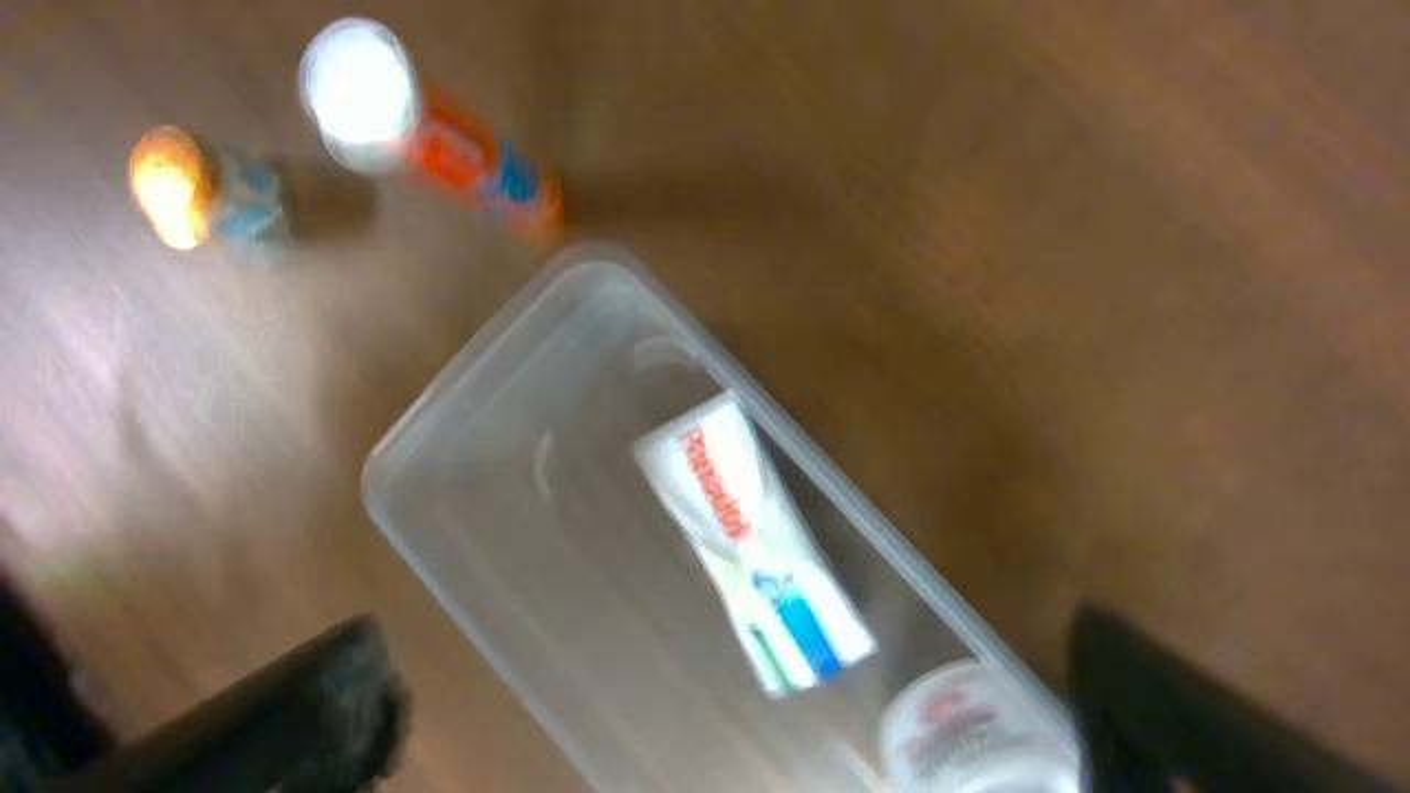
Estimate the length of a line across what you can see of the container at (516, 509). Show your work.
Actual size ≈ 19.4 cm
Opposite edges: (562, 749), (847, 480)
Size in pixels = √((847 - 562)² + (749 - 480)²) = 392 px
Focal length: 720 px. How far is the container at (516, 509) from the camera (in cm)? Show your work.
Depth = focal length · actual size / size in pixels = 720 · 19.4 / 392 = 35.6 cm
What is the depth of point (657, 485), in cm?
30.6
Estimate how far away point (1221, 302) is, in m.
0.296
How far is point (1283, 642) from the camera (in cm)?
29.3
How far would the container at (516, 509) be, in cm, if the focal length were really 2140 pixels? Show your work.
Depth = focal length · actual size / size in pixels = 2140 · 19.4 / 392 = 105.9 cm
